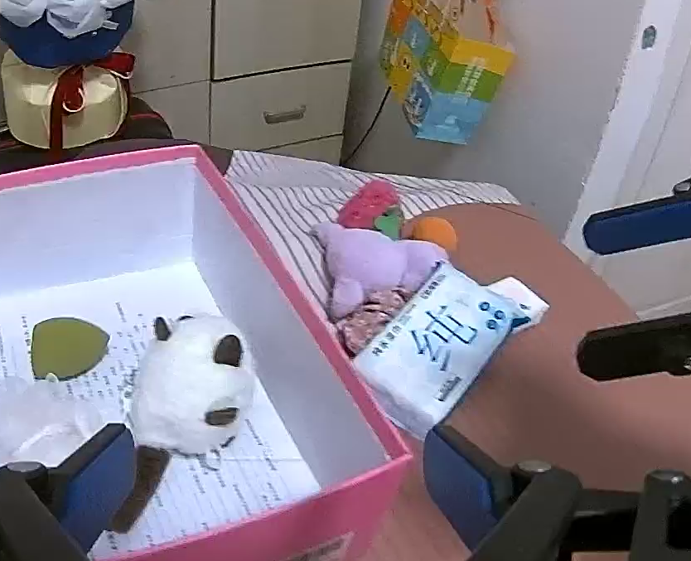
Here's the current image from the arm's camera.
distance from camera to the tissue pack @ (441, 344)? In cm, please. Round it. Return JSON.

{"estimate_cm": 43}

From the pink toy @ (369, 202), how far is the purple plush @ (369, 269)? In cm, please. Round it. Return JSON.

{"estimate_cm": 8}

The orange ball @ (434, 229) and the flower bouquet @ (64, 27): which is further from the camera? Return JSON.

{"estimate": "flower bouquet"}

